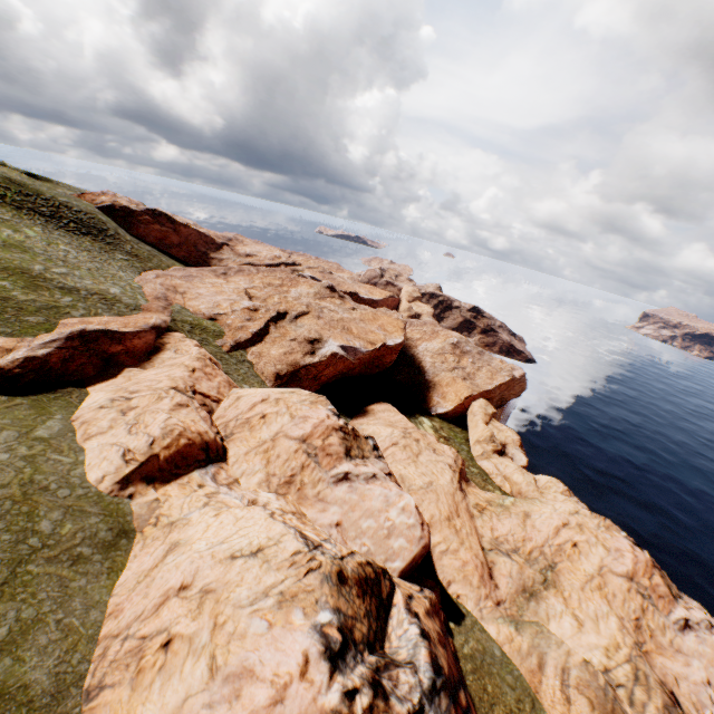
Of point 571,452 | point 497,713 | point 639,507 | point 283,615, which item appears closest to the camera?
point 283,615

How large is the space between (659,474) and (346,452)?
203 ft

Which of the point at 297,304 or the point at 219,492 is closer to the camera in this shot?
the point at 219,492

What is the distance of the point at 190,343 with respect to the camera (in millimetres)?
35125

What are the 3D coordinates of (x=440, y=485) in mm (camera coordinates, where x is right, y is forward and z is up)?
(7221, 31016, -11195)

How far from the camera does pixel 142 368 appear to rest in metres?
29.4

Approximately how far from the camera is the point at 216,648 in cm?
1059

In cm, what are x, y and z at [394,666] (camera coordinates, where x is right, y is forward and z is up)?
(121, 1155, -1001)

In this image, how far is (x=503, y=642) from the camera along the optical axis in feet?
68.9

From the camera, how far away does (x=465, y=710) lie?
12.8 metres

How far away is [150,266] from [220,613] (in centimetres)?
5467

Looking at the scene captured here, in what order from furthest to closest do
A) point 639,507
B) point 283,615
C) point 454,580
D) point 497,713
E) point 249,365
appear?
point 639,507
point 249,365
point 454,580
point 497,713
point 283,615

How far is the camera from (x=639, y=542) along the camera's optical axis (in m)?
42.4

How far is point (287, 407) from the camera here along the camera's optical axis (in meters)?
26.2

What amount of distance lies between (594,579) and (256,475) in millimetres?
25140

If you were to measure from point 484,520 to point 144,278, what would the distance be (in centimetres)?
4849

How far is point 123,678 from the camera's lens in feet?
36.9

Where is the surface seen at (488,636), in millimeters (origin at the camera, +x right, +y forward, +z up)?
(7814, 21281, -16659)

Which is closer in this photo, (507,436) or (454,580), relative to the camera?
(454,580)

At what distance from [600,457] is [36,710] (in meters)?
69.2

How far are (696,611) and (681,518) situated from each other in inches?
1243

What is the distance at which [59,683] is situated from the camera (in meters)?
11.2
